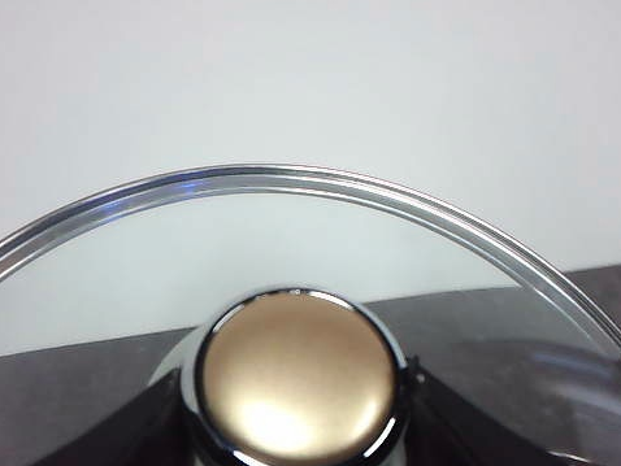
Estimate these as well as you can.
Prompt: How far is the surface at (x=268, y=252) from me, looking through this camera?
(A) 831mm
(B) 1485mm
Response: (A) 831mm

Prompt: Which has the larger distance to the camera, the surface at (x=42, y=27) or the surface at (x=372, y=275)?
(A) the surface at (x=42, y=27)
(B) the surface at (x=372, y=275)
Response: (B) the surface at (x=372, y=275)

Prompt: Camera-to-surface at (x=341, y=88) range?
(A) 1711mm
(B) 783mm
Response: (B) 783mm

